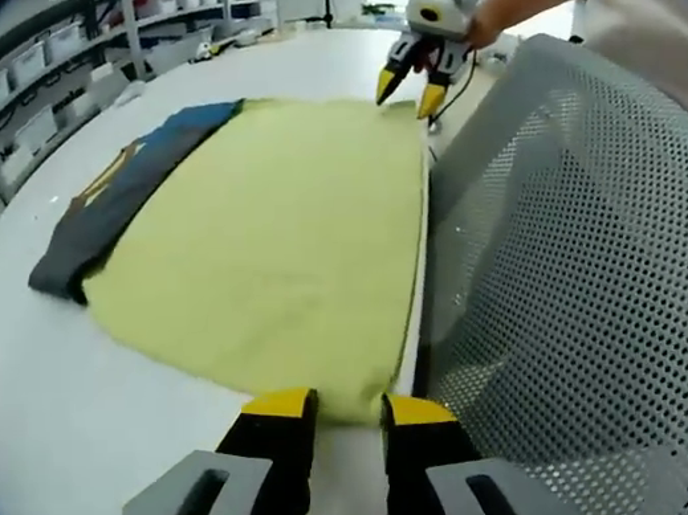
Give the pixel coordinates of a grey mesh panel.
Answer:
[587, 256]

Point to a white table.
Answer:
(28, 401)

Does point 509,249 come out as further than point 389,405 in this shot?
Yes

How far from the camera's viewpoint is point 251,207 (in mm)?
210

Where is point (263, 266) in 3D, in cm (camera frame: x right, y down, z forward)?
(-5.1, 0.6, 17.3)

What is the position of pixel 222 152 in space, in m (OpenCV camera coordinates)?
(-0.133, -0.115, 0.272)

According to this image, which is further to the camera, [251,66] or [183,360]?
[251,66]

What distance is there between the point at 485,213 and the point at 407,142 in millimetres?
146

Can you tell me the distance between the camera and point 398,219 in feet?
0.645

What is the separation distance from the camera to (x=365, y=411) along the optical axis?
118 mm

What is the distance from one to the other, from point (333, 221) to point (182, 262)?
11.3cm

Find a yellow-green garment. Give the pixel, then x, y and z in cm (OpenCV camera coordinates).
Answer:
[268, 244], at (-5.1, -0.9, 18.4)

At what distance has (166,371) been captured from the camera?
12.7 cm

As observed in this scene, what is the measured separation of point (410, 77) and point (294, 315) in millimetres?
513

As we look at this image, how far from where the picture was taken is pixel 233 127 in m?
0.315

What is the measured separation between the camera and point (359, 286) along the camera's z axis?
0.162m

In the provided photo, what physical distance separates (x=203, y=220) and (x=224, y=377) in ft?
0.424

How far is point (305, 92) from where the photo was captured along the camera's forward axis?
1.285 ft

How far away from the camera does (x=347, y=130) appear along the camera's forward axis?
0.288 meters

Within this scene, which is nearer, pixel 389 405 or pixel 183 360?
pixel 389 405
